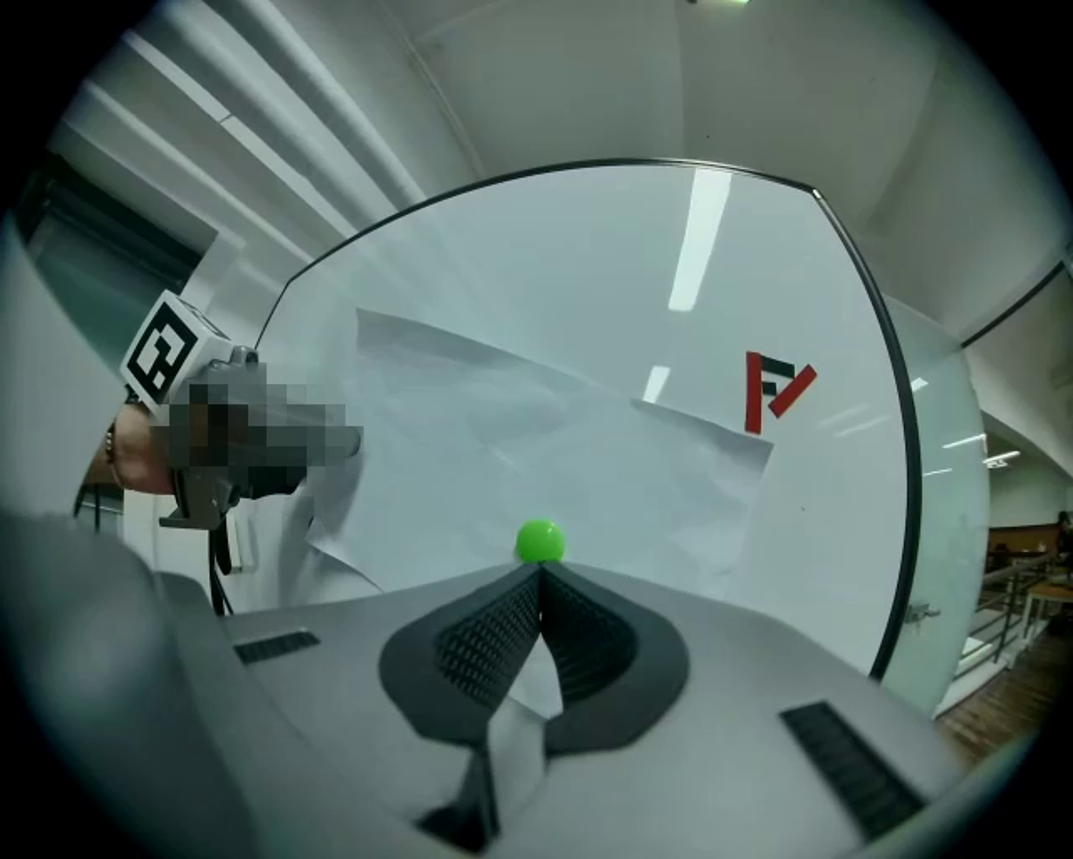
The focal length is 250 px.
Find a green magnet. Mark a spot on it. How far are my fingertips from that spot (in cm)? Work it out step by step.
Where the fingertips would meet: at (522, 550), depth ≈ 10.7 cm
Green magnet: at (542, 541), depth ≈ 14.5 cm
Forward = object depth − fingertip depth = 14.5 − 10.7 = 3.8 cm
Right of the fingertips ≈ 0.9 cm
Down from the fingertips ≈ 1.3 cm
Straight-line distance = √(forward² + right² + down²) = √(3.8² + 0.9² + 1.3²) = 4.1 cm
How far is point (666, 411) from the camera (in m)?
0.15
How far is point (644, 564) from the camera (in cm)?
13.0
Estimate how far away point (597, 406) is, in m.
0.16
